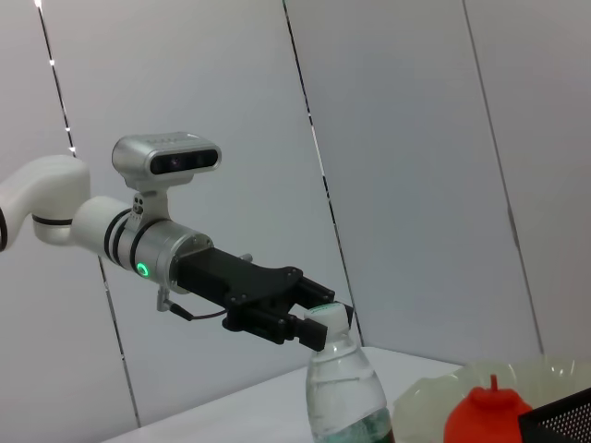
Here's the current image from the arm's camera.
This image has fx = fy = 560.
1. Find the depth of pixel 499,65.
Roughly 62 centimeters.
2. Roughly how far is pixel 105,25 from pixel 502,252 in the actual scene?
Roughly 67 centimeters.
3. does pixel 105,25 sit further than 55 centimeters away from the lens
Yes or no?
Yes.
